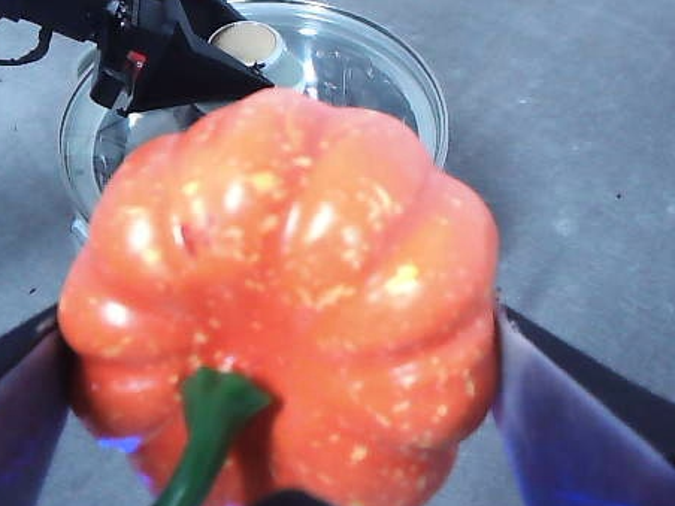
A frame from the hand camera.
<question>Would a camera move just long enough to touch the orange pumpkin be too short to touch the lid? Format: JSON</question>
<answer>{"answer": "yes"}</answer>
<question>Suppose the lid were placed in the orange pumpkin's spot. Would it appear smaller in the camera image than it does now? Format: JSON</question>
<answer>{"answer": "no"}</answer>
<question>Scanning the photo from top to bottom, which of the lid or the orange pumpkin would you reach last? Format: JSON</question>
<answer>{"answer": "the orange pumpkin"}</answer>
